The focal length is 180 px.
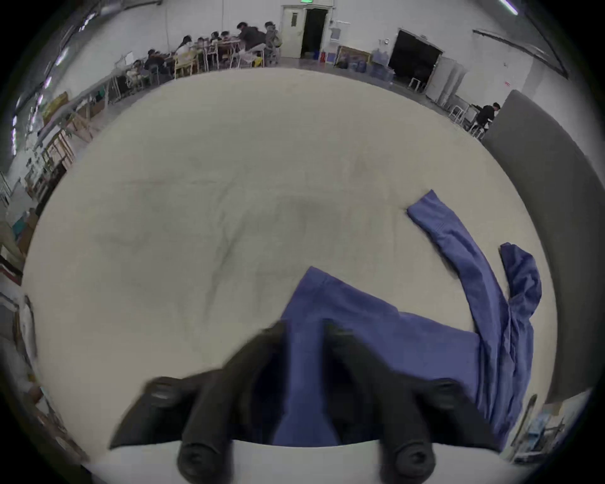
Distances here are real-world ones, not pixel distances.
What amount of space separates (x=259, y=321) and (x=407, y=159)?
0.351 metres

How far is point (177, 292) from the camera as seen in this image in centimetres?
14.0

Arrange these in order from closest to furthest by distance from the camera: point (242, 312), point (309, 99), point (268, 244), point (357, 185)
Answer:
point (242, 312), point (268, 244), point (357, 185), point (309, 99)

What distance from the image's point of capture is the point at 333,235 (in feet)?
0.602

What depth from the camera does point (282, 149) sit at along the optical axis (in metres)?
0.243

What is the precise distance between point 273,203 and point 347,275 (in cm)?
10.9

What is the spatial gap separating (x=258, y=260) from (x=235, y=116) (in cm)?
31.9

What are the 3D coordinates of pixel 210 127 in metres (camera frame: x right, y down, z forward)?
(-0.177, -0.219, 0.267)

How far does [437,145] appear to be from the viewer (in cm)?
35.3

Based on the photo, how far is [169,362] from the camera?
4.28 inches

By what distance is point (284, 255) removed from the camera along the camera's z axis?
0.168 metres

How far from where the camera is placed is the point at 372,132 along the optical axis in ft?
1.015

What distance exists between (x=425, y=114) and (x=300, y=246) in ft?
2.732

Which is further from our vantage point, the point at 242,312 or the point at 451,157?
the point at 451,157

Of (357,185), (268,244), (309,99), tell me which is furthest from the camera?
(309,99)

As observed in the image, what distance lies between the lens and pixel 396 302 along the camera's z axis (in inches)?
6.18

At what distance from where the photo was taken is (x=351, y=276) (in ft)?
0.544

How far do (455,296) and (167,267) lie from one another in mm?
331

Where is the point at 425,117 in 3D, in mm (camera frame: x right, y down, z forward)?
(490, -498, 488)

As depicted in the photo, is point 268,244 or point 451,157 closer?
point 268,244

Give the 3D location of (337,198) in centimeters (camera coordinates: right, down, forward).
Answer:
(4.2, -5.2, 20.7)

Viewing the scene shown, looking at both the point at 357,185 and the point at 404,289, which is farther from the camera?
the point at 357,185
